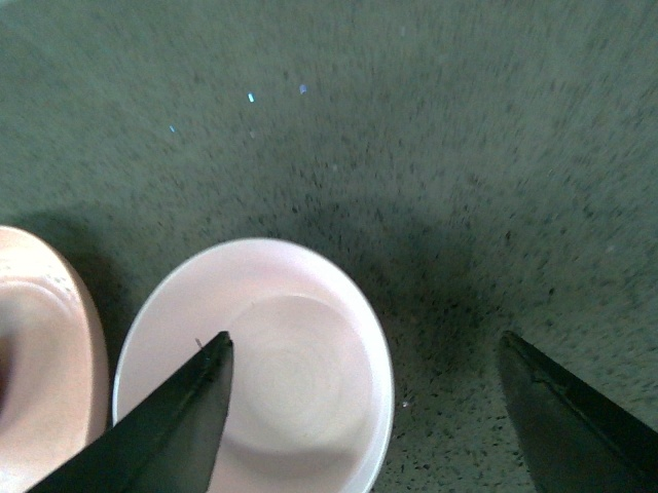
- Left or right of the gripper: the bowl near (309, 421)?
- Left.
- Along the gripper's pointing direction, would the bowl near (309, 421) lie beyond a 10cm advance?
- No.
- Which vertical way does the arm shift, in its camera's picture, to aim straight at the bowl near (309, 421)?
- Down.
